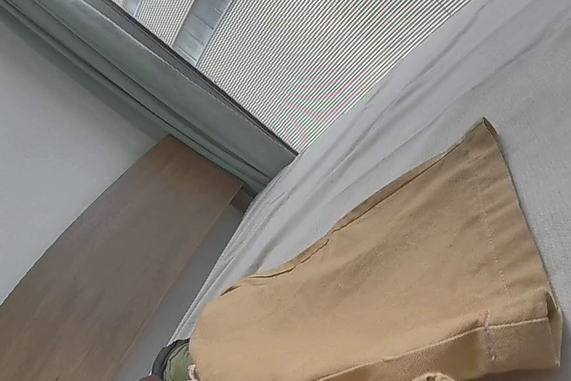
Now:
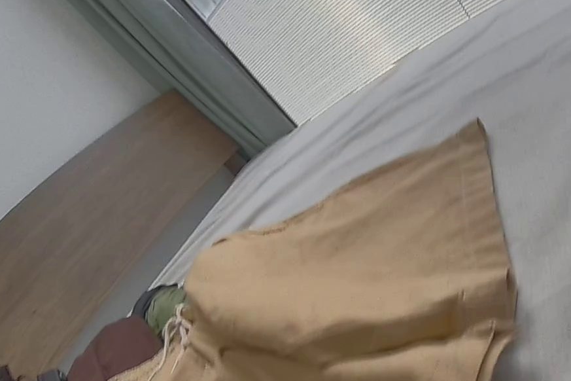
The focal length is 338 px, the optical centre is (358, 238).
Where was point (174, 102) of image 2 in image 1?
[173, 148]
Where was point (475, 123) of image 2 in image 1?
[482, 123]
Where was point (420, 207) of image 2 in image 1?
[433, 234]
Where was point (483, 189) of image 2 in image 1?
[506, 203]
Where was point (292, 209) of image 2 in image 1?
[298, 246]
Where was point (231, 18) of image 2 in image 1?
[219, 58]
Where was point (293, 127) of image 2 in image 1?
[294, 156]
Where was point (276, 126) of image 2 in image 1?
[278, 158]
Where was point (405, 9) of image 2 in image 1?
[388, 19]
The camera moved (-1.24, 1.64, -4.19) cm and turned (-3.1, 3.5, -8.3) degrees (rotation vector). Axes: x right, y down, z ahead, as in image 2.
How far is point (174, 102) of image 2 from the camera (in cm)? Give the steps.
Same point in image 1: (173, 148)
Lens distortion: too large to triangulate
Estimated depth: about 123.1 cm
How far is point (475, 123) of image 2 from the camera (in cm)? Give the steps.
Same point in image 1: (482, 123)
Lens distortion: too large to triangulate
Estimated depth: about 29.8 cm
